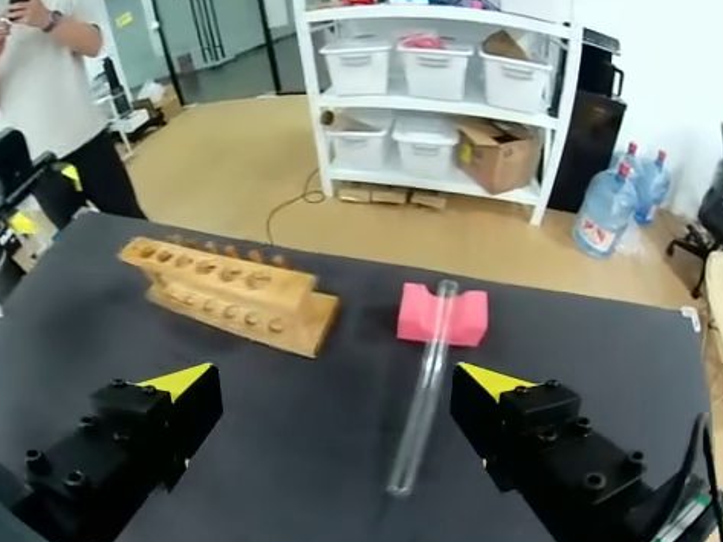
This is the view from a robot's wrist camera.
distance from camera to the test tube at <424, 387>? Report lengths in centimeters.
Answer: About 27.9 cm from the camera.
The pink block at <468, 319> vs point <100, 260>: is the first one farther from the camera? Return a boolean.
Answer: False
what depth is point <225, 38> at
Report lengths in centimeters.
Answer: I'd estimate 270.2 cm.
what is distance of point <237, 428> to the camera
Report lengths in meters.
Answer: It's roughly 0.255 m from the lens.
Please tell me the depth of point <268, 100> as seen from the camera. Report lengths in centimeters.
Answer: Roughly 307.4 cm.
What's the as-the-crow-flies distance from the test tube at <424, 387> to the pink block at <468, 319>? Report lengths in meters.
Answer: I'd say 0.073 m.
